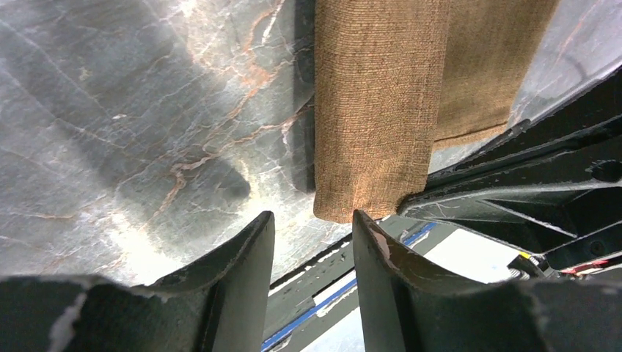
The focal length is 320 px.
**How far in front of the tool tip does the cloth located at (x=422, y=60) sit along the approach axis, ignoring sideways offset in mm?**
36

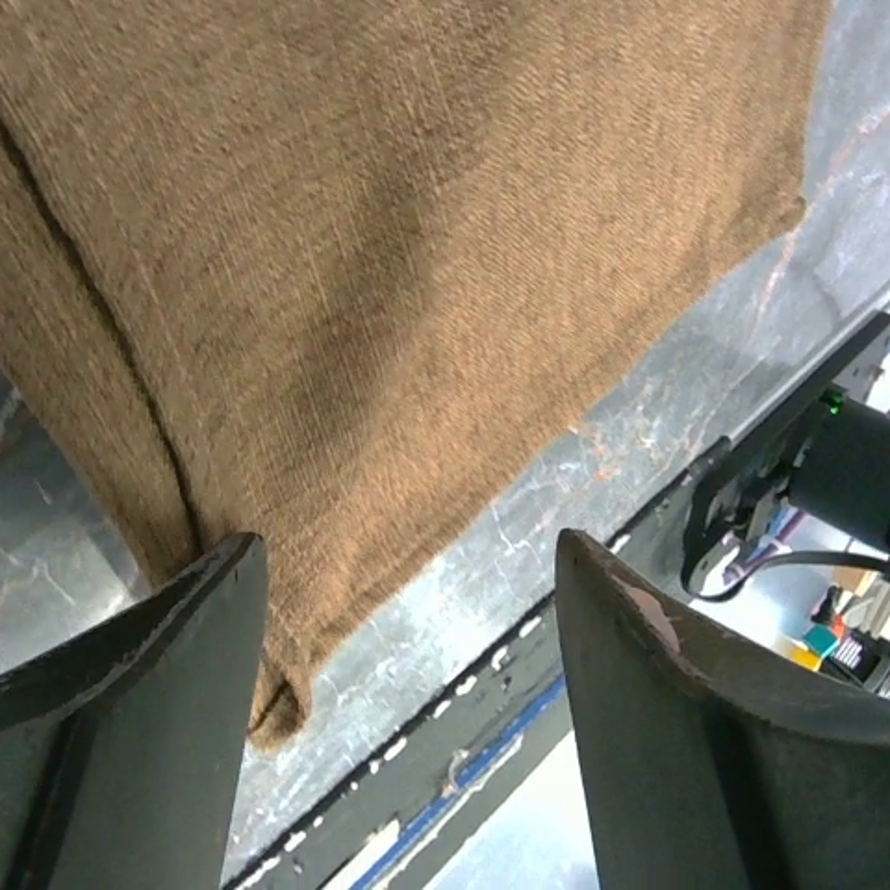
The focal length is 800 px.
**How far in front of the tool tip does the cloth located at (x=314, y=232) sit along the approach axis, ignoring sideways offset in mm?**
33

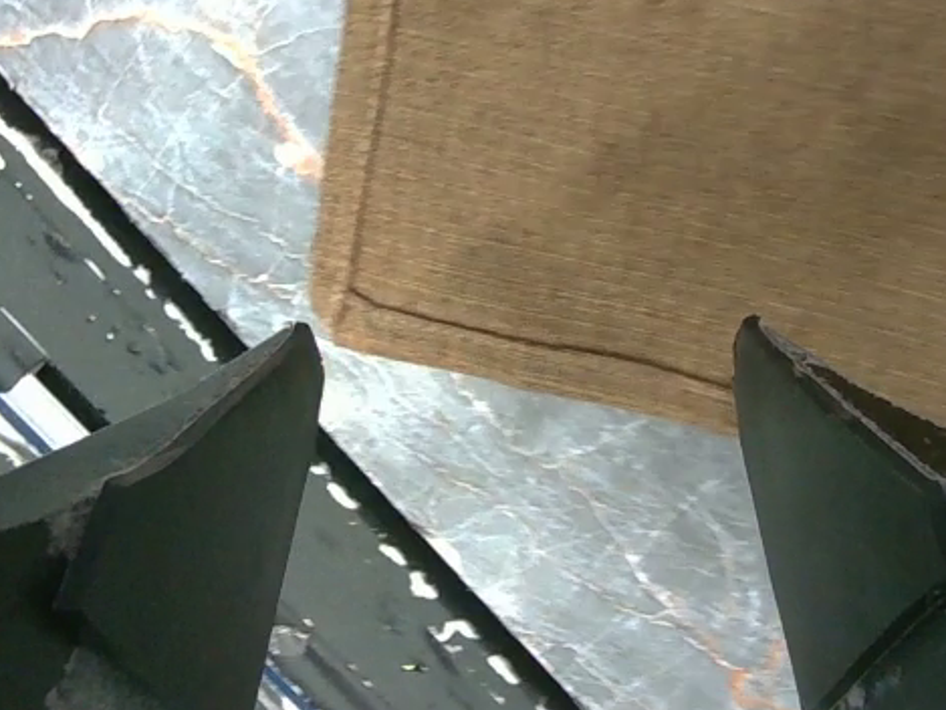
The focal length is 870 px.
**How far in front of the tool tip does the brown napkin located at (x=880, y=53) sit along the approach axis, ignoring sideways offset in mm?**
53

